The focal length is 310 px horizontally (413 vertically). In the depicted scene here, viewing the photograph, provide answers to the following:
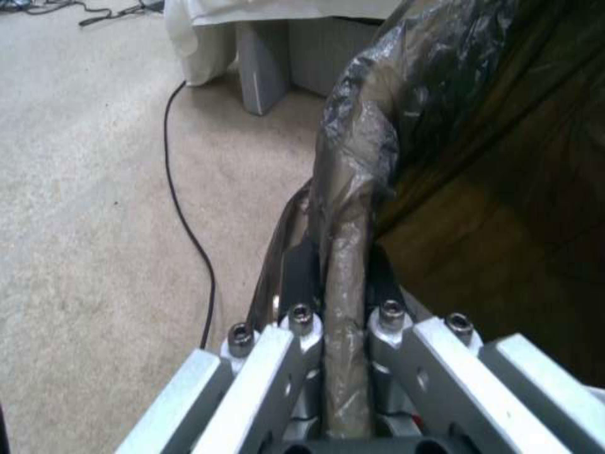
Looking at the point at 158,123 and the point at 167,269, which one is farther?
the point at 158,123

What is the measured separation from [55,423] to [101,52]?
3.147 feet

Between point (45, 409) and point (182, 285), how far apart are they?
189mm

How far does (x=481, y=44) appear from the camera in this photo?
0.481ft

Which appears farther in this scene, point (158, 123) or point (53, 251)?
point (158, 123)

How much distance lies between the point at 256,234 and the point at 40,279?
33.6cm

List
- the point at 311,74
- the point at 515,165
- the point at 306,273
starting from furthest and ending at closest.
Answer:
the point at 311,74 → the point at 515,165 → the point at 306,273

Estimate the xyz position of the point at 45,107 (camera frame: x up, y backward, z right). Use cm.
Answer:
(23.6, -78.8, -66.5)

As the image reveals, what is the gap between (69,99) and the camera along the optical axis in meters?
0.81

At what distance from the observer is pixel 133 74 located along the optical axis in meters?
0.90

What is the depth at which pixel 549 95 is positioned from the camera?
0.17 meters

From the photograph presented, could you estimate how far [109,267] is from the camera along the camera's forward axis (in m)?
0.49

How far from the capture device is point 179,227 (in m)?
0.54

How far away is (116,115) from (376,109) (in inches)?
32.44

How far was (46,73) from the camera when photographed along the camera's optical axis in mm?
912

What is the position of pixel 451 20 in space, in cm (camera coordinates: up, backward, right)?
(7.1, -14.0, 6.8)

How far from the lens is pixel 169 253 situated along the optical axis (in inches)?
19.85

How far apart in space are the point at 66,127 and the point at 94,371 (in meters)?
0.56

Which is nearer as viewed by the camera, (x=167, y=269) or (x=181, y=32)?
(x=167, y=269)

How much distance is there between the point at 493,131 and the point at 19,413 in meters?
0.52

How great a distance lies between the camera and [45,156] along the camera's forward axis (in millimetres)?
664

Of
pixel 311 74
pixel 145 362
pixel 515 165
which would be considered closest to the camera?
pixel 515 165

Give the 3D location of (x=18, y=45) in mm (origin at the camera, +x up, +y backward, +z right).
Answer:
(469, -1042, -967)
